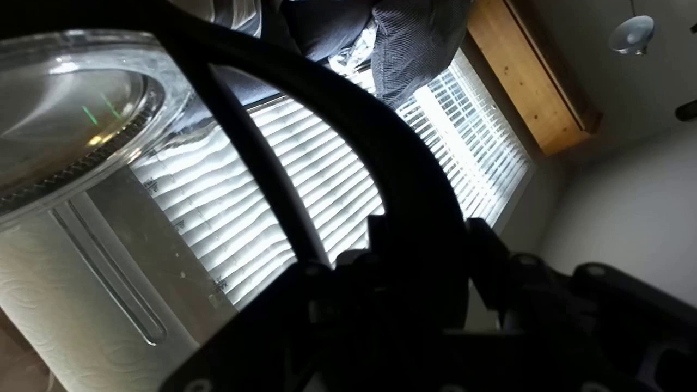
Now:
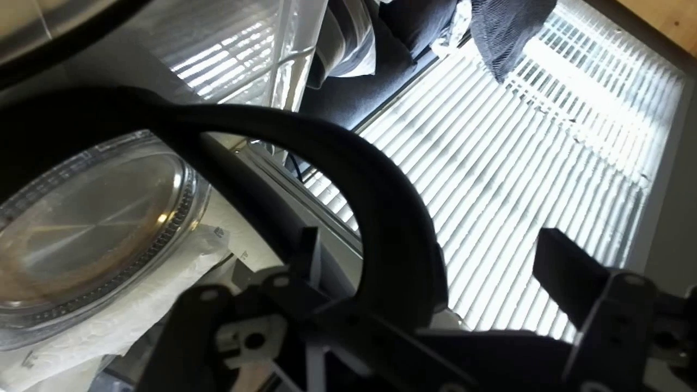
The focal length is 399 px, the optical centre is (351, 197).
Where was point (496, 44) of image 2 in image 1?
[389, 80]
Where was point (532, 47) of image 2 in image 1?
[422, 95]
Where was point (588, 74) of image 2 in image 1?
[461, 135]
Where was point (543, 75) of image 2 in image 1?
[425, 123]
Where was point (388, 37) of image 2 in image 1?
[283, 34]
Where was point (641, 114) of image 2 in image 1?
[491, 182]
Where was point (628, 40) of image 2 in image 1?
[499, 117]
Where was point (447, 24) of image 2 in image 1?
[349, 44]
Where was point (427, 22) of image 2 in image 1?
[329, 34]
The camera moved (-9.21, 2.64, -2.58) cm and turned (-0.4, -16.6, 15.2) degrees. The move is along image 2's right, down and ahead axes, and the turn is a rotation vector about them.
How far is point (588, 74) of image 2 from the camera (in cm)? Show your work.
In image 1: (461, 135)
Lens distortion: small
With the camera's turn undone = (461, 135) rotated by (0.4, 16.6, -15.2) degrees = (574, 77)
Disparity in x = 574 - 588 = -14 px
Pixels from centre = 574 - 351 = 223 px
Depth = (focal length * move right - pixels from centre * move ahead) / disparity = (399 * (-9.21) - 223 * (-2.58)) / (-14) = (-3674.79 - (-575.34)) / (-14) = -3099.45 / (-14) = 221.4 cm
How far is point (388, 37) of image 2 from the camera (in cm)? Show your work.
In image 1: (283, 34)
Lens distortion: small
With the camera's turn undone = (283, 34) rotated by (0.4, 16.6, -15.2) degrees = (358, 42)
Disparity in x = 358 - 388 = -30 px
Pixels from centre = 358 - 351 = 7 px
Depth = (focal length * move right - pixels from centre * move ahead) / disparity = (399 * (-9.21) - 7 * (-2.58)) / (-30) = (-3674.79 - (-18.06)) / (-30) = -3656.73 / (-30) = 121.9 cm
